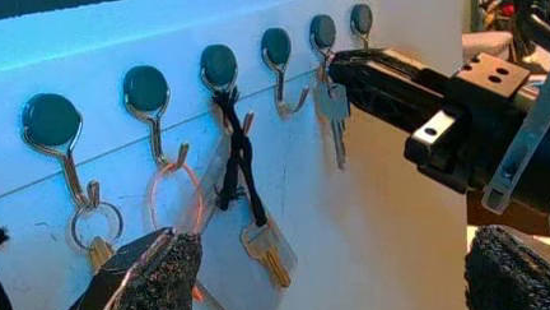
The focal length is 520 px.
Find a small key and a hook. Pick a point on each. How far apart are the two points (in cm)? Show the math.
Small key: pixel (261, 241), depth ≈ 25.7 cm
Hook: pixel (145, 88), depth ≈ 20.1 cm
Gap in the image plane ≈ 8.0 cm
Depth gap = 25.7 - 20.1 = 5.6 cm
Straight-line distance = sqrt(gap in the image plane^2 + depth gap^2) = sqrt(8.0^2 + 5.6^2) = 9.8 cm
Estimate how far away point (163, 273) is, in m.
0.093
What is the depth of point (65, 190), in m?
0.183
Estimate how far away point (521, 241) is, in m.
0.093
